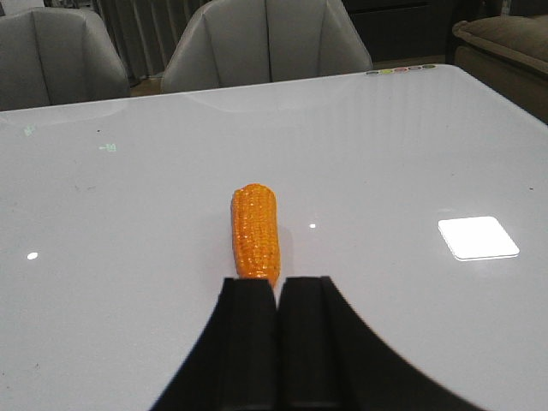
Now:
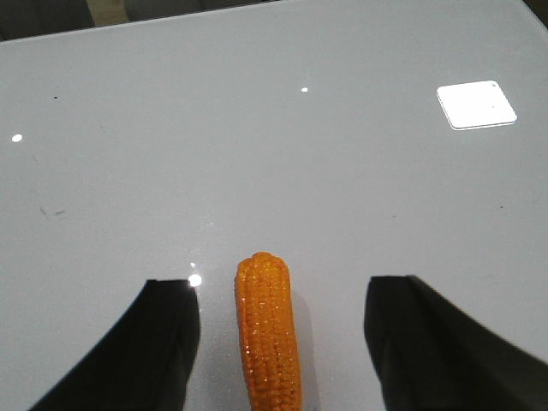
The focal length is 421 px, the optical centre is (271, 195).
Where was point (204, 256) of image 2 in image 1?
[207, 207]
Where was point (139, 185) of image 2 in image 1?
[158, 172]
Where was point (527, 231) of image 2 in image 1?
[474, 185]
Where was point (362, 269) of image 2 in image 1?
[338, 209]
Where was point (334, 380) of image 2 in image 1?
[310, 270]
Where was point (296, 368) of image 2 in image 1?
[276, 242]
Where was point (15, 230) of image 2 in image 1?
[52, 198]
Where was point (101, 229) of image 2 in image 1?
[123, 195]
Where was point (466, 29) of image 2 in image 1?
[427, 88]
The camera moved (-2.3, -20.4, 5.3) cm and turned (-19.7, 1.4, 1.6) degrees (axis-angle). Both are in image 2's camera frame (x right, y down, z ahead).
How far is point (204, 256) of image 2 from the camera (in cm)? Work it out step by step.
Same point in image 1: (207, 207)
Lens distortion: small
Without the rotation = (207, 207) rotated by (19.7, -1.4, -1.6) degrees = (191, 60)
Shift in y = 60 - 256 = -196 px
Pixels from centre = 60 - 195 = -135 px
Depth = (focal length · move down - pixels from centre · move ahead) / shift = (421 · (-20.4) - (-135) · 5.3) / (-196) = (-8588.4 - (-715.5)) / (-196) = -7872.9 / (-196) = 40.2 cm
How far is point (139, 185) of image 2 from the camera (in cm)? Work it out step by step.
Same point in image 1: (158, 172)
Lens distortion: small
Without the rotation = (158, 172) rotated by (19.7, -1.4, -1.6) degrees = (134, 21)
Shift in y = 21 - 185 = -164 px
Pixels from centre = 21 - 195 = -174 px
Depth = (focal length · move down - pixels from centre · move ahead) / shift = (421 · (-20.4) - (-174) · 5.3) / (-164) = (-8588.4 - (-922.2)) / (-164) = -7666.2 / (-164) = 46.7 cm
